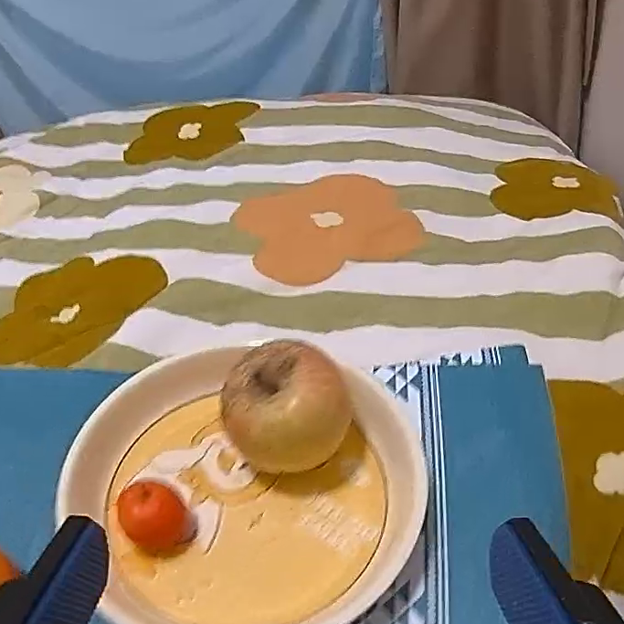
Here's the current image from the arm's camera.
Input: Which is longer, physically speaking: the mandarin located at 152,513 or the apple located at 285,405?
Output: The apple.
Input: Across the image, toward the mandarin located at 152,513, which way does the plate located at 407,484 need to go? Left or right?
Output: Left.
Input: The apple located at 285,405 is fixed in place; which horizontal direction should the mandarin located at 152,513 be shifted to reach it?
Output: Right.
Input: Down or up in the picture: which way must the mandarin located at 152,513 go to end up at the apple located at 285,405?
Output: Up.
